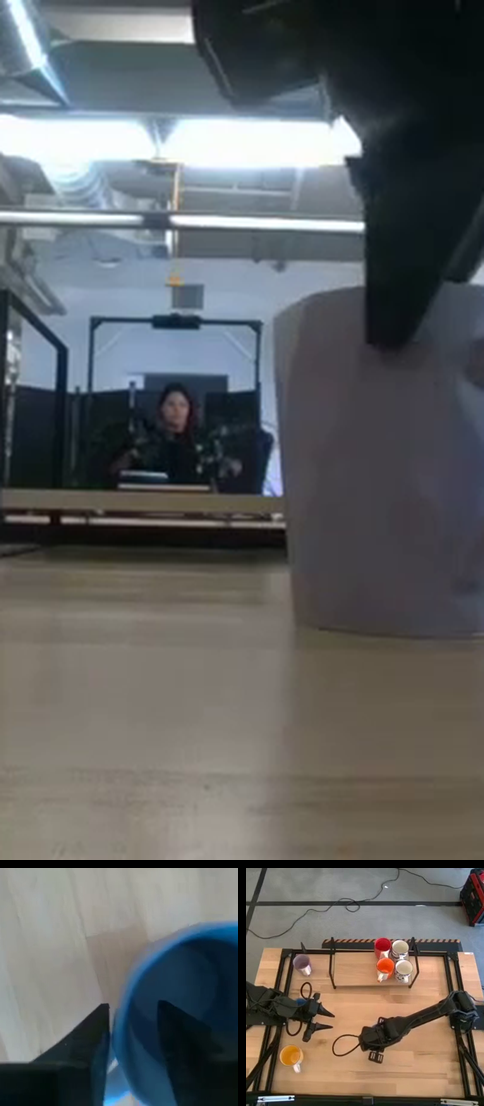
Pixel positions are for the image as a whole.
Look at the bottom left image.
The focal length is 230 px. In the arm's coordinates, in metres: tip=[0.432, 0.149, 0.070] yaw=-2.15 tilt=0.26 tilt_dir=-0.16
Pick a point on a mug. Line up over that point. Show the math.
Mug: at (223, 1005)
Where the gripper would land: (131, 1016)
Offset right in the image ≈ 0.063 m
Offset up in the image ≈ -0.007 m, ignoring height (the point only appears above the landing spot because of the viewpoint)
Image right, in the arm's axes = (cos(yaw), sin(yaw)) = (cos(-2.15), sin(-2.15)) = (-0.547, -0.837)
Image up, in the arm's axes = (-sin(yaw), cos(yaw)) = (0.837, -0.547)
Move = offset right × image right + offset up × image up = 0.063 × (-0.547, -0.837) + (-0.007) × (0.837, -0.547) = (-0.040, -0.049) m
Target = tip + move = (0.432, 0.149) + (-0.040, -0.049) = (0.392, 0.100) m
Distance to move = √((-0.040)² + (-0.049)²) = 0.063 m
Lined up already (within 0.02 m)? 0.063 ≥ 0.02, so no
